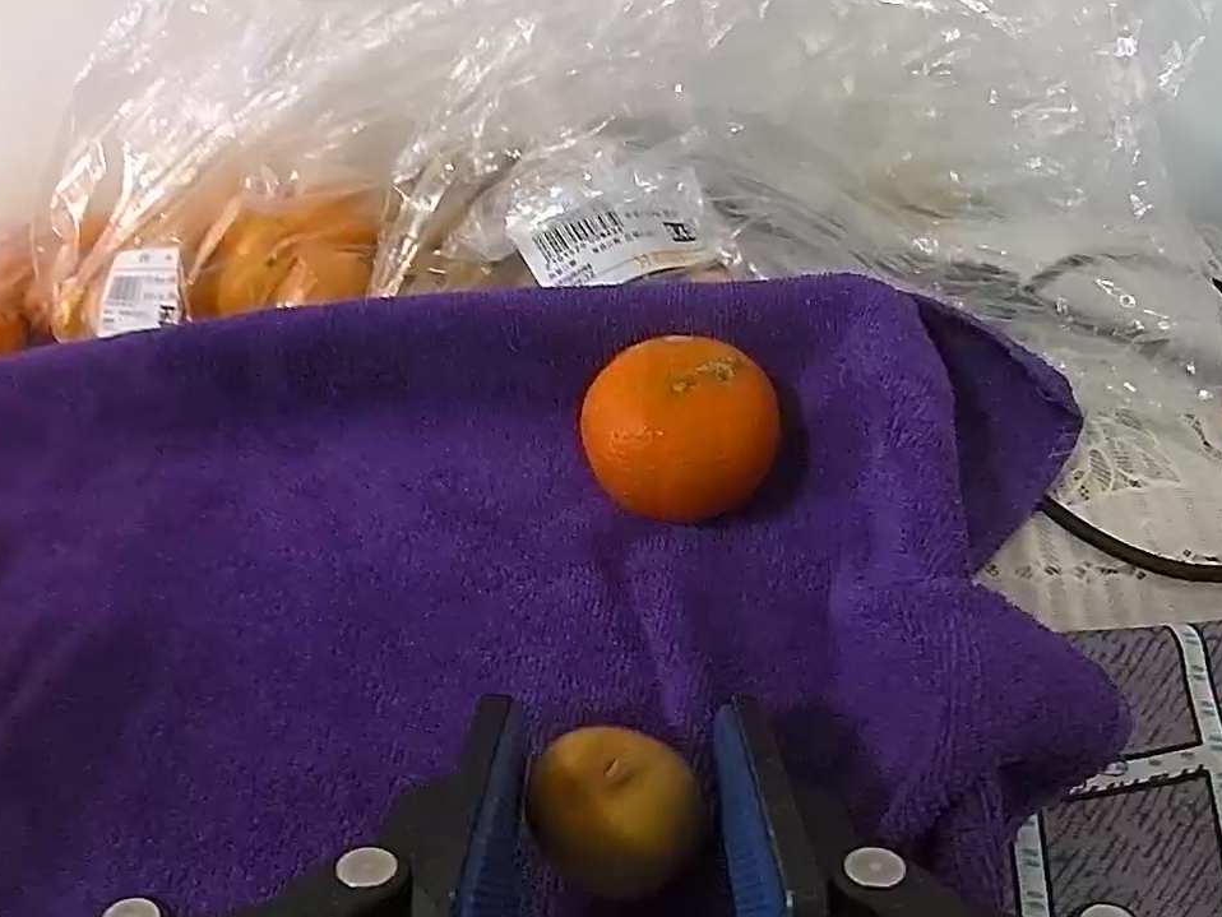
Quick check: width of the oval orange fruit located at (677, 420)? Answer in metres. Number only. 0.040
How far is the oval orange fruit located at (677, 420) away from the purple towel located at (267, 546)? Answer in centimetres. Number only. 10.3
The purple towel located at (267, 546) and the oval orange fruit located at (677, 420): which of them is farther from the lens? purple towel
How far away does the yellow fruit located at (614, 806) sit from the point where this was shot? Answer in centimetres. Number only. 9.8
